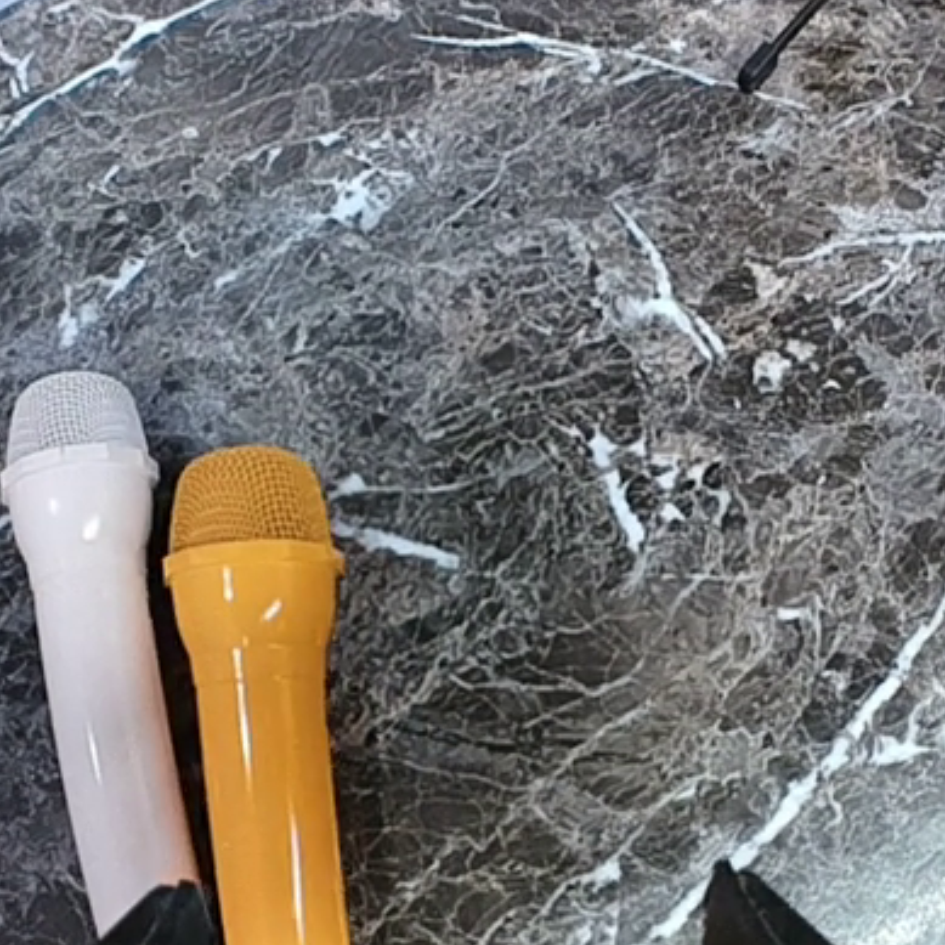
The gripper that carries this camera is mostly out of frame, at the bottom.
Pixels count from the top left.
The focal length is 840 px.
> how much further forward from fingertips to the orange microphone
(A) 11.6 cm
(B) 56.1 cm
(C) 5.3 cm
(D) 25.5 cm
A
> Which side of the fingers is the orange microphone on, and how far over?
(A) right 4.9 cm
(B) left 4.9 cm
B
